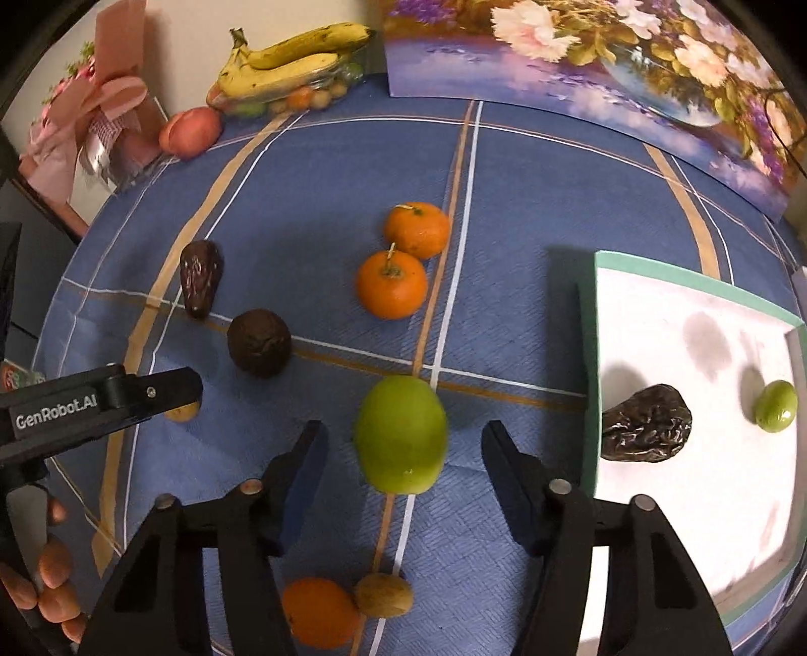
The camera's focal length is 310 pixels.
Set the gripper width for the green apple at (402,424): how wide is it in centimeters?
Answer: 3.6
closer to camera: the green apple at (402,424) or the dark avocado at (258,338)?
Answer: green apple
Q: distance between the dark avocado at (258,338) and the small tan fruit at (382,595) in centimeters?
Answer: 13.3
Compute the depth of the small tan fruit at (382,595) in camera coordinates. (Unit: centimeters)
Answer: 9.9
